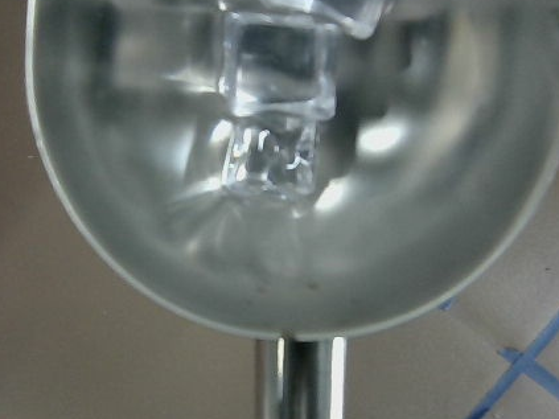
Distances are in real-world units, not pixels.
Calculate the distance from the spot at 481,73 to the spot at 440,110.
Approx. 1.1 centimeters.
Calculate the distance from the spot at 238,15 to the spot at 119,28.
Approx. 2.6 centimeters.
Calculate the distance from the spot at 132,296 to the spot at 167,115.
Approx. 18.6 centimeters.
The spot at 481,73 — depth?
Approx. 12.9 centimeters.
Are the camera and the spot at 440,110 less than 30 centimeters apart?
Yep.
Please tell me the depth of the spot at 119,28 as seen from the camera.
Approx. 12.6 centimeters.
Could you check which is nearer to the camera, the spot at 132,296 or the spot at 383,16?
The spot at 383,16.
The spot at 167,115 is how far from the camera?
Approx. 13.2 centimeters.
